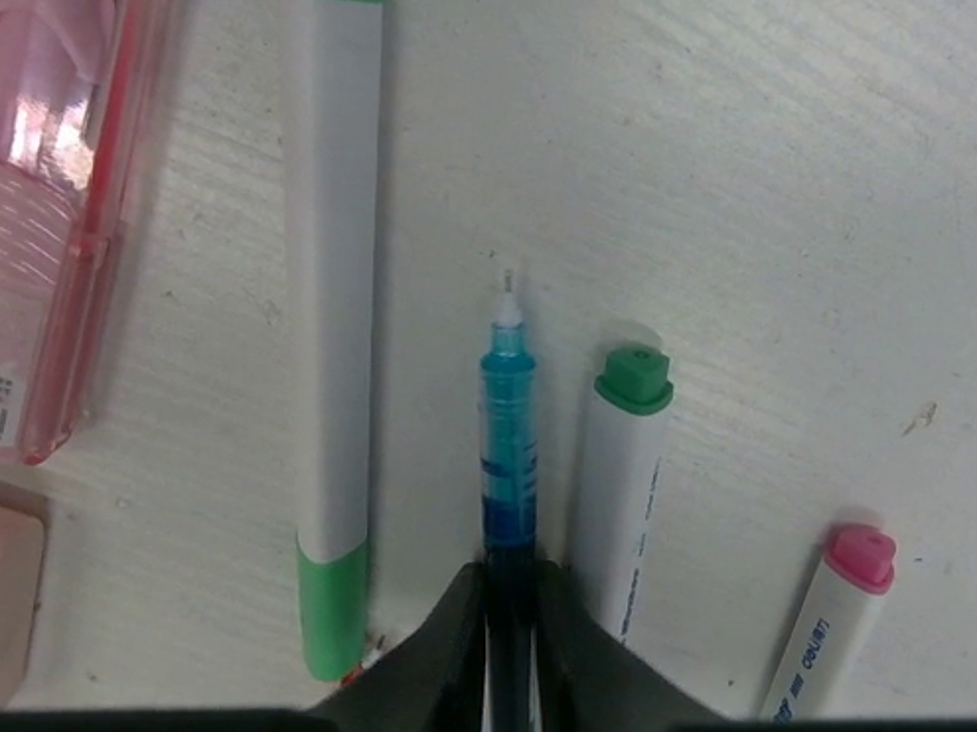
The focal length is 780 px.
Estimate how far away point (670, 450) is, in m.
0.137
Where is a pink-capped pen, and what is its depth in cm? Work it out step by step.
Pixel: (829, 614)
Edge pixels: (798, 615), (864, 641)
Apparent span = sqrt((864 - 798)^2 + (641 - 615)^2) = 71 px
Physical span: about 1.3 cm
Distance = focal length * physical span / apparent span = 780 * 1.3 / 71 = 14.3 cm
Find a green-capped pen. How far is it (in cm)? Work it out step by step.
Pixel: (618, 496)
Edge pixels: (575, 482), (653, 496)
Apparent span = sqrt((653 - 575)^2 + (496 - 482)^2) = 79 px
Physical span: about 1.4 cm
Distance = focal length * physical span / apparent span = 780 * 1.4 / 79 = 13.8 cm
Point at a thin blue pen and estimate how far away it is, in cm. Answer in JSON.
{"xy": [506, 446], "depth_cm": 12.7}
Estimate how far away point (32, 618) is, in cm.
15.5
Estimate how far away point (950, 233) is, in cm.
11.8
